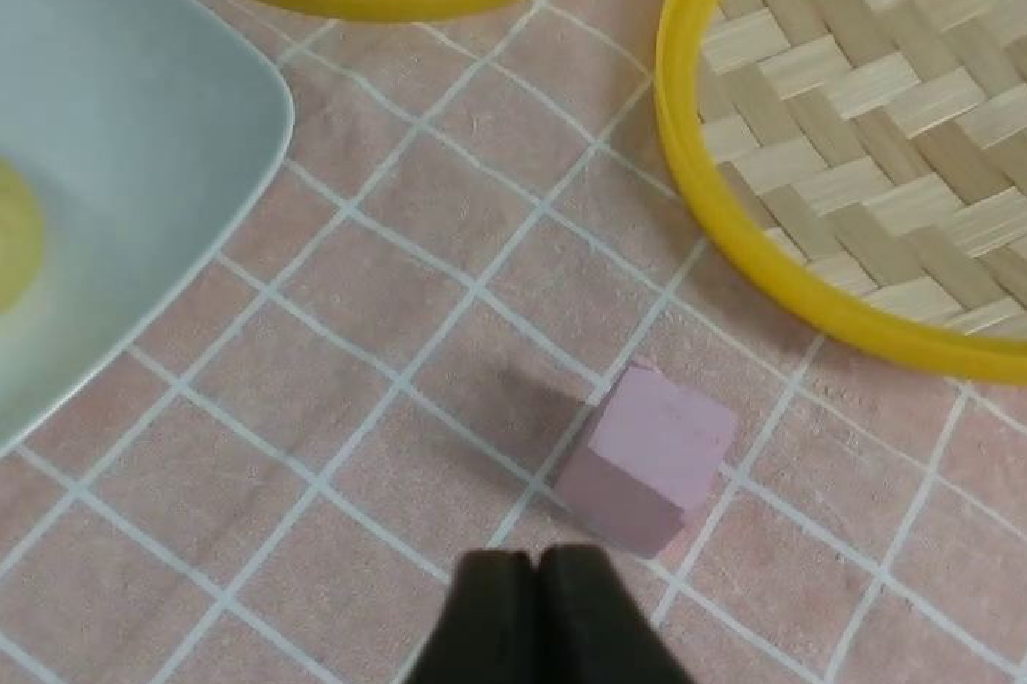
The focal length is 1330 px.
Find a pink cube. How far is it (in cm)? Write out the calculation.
Position in the image: (650, 457)
Edges: (581, 423), (706, 499)
Span in pixels = sqrt((706 - 581)^2 + (499 - 423)^2) = 146 px
Physical span: about 3.9 cm
Distance = focal length * physical span / span in pixels = 1330 * 3.9 / 146 = 35.5 cm
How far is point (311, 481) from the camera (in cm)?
37.0
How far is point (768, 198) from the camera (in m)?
0.450
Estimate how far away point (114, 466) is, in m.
0.360
